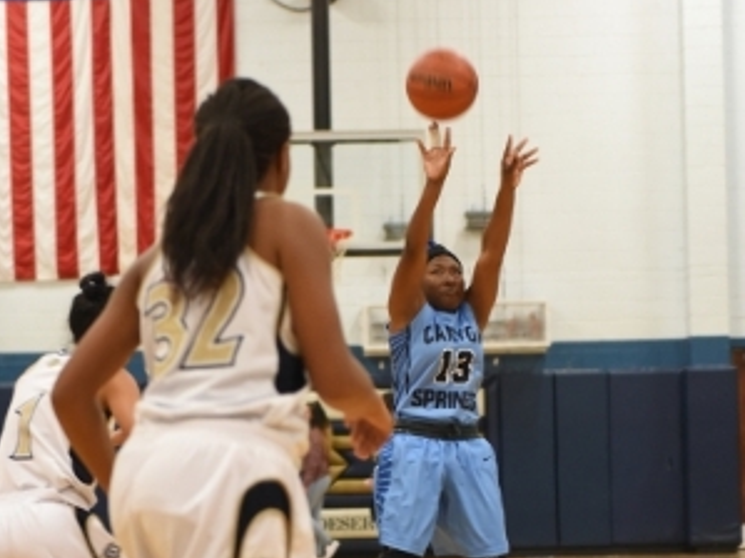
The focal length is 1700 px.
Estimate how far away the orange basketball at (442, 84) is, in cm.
723.4
